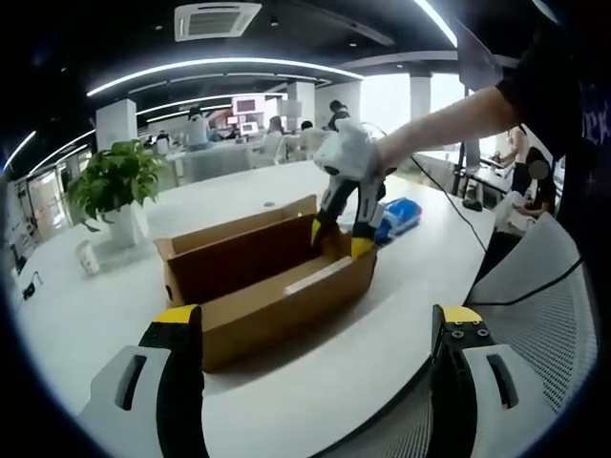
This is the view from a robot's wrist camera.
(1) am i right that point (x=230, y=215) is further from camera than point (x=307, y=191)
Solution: no
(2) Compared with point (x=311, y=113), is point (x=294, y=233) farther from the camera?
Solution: no
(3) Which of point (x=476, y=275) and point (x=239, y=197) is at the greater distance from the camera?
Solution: Point (x=239, y=197) is deeper.
